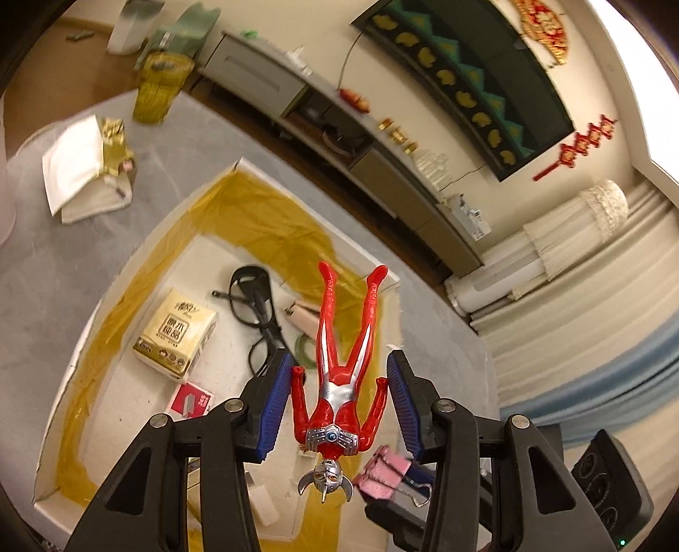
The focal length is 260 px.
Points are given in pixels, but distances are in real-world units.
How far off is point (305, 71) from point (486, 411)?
5.703 ft

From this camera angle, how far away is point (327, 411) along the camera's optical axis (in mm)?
99

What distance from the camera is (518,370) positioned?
1540 mm

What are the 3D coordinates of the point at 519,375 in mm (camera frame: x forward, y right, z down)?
(1519, 1339, 650)

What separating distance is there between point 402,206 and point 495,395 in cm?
117.3

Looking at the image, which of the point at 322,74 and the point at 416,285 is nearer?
the point at 416,285

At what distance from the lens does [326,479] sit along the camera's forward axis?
0.084m

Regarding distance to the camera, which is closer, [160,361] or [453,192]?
[160,361]

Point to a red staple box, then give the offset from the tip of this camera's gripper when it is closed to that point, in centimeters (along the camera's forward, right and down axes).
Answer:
(191, 399), offset (5.6, -12.9, 6.3)

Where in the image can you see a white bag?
(81, 170)

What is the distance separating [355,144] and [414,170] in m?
0.424

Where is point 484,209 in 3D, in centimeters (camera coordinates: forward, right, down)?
(176.5, 115.3, -62.1)

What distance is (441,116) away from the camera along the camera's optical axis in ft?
4.362

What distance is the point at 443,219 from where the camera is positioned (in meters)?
1.531

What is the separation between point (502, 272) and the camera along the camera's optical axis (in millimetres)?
1685

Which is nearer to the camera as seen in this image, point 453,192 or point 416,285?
point 416,285

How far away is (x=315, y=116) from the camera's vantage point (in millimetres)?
1303

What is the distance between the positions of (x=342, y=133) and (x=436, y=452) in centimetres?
178.3

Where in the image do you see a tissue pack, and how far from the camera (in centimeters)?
[176, 336], 18.9 centimeters

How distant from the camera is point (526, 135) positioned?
3.814ft
